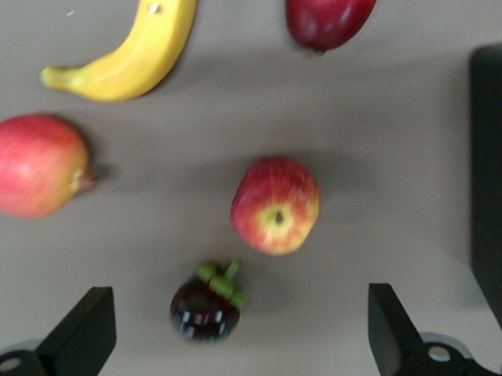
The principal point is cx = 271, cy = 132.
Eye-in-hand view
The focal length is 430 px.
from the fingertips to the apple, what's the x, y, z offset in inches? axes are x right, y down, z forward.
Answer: 0.5, -0.4, 6.0
